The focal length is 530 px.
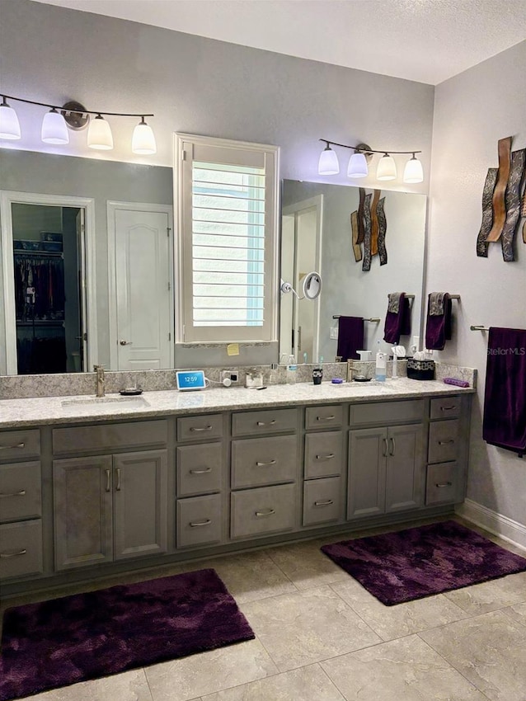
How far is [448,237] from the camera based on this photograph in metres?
3.55

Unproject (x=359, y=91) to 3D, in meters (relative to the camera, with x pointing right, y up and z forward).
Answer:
(0.62, 1.67, 3.39)

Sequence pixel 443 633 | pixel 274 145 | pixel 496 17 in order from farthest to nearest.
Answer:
pixel 274 145 > pixel 496 17 > pixel 443 633

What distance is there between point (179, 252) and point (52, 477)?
1.37 metres

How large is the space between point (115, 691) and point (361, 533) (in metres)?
1.72

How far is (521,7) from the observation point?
2.62 meters

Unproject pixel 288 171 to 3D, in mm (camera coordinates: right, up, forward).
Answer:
(156, 1111, 3262)

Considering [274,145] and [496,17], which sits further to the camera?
[274,145]

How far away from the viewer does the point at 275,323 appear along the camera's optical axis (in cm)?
330

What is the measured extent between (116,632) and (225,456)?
93 cm

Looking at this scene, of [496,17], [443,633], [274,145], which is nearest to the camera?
[443,633]

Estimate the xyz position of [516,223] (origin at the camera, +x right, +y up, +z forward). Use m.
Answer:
(1.45, 0.73, 3.02)

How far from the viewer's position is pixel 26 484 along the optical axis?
2.36 metres

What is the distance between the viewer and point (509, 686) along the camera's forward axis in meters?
1.96

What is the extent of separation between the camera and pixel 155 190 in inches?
115

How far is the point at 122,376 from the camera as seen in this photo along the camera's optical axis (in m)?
2.93

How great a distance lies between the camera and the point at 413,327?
372 centimetres

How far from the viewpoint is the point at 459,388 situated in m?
3.33

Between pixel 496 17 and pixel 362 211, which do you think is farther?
pixel 362 211

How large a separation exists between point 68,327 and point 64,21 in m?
1.56

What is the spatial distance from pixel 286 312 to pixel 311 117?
122cm

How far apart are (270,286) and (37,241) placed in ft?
4.40

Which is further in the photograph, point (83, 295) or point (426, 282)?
point (426, 282)
